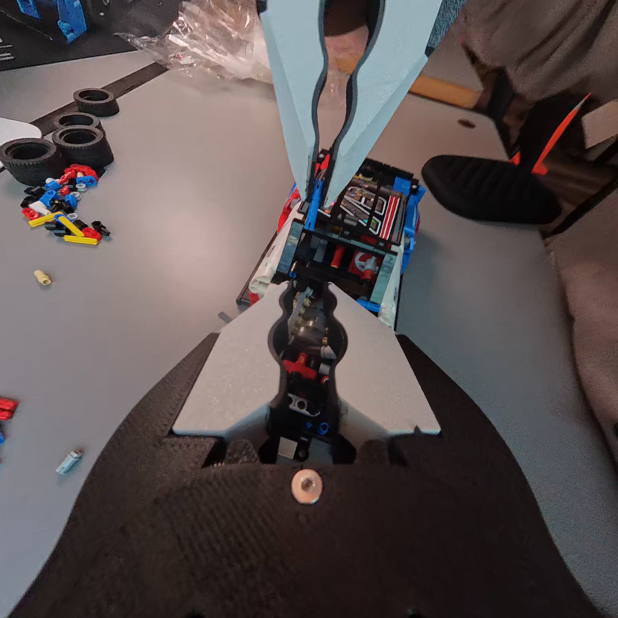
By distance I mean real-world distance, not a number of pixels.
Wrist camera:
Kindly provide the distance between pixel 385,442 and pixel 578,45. 360 millimetres
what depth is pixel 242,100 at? 403 millimetres
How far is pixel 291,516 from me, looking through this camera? 46 millimetres
